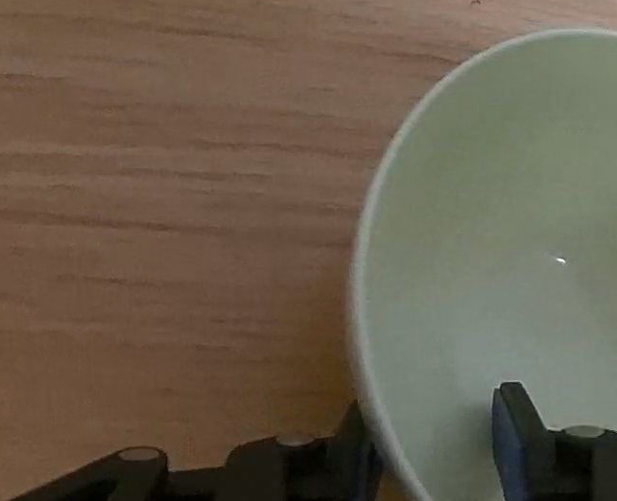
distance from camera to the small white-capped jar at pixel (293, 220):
not in view
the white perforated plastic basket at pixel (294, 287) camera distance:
no white perforated plastic basket visible
the wooden table at pixel (154, 56) depth:
0.180 m
the pale green bowl at pixel (614, 247) depth value:
0.150 m
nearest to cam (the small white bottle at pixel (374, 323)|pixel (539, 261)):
not found
camera-to-pixel (205, 321) distance:
0.164 m
